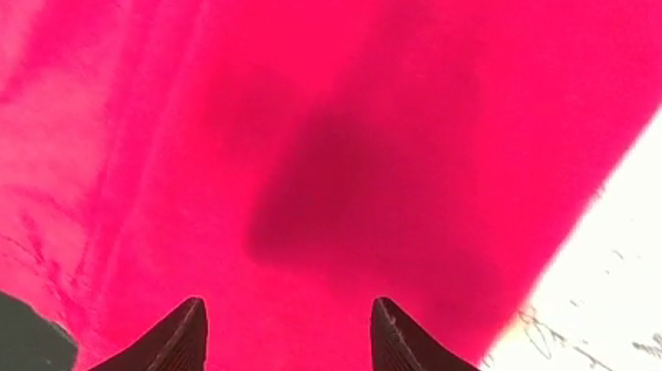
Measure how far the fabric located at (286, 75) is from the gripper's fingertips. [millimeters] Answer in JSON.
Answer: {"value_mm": 56}
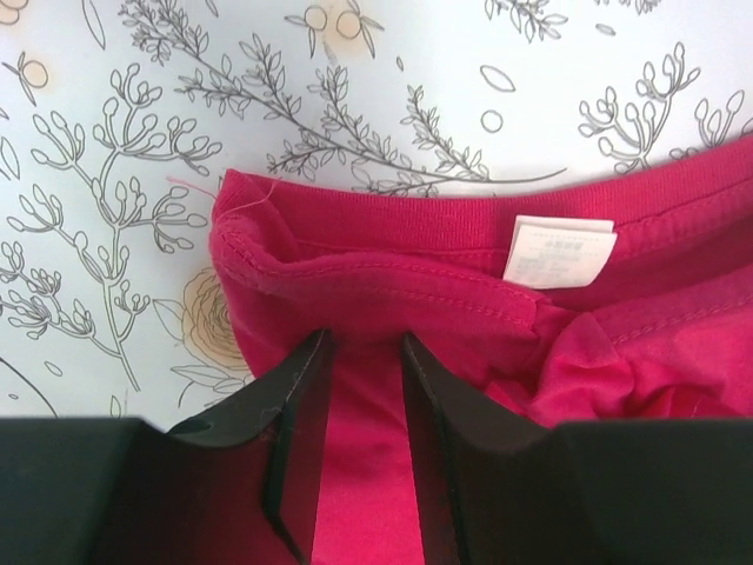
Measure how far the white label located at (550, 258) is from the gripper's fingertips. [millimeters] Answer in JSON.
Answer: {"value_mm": 62}
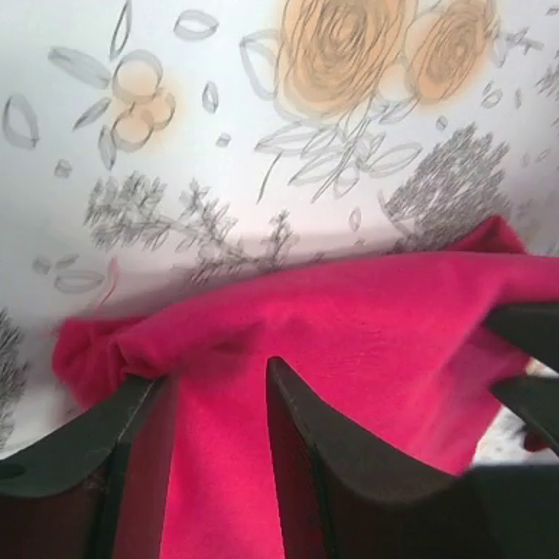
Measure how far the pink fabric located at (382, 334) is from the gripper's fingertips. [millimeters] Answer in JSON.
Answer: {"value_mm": 57}
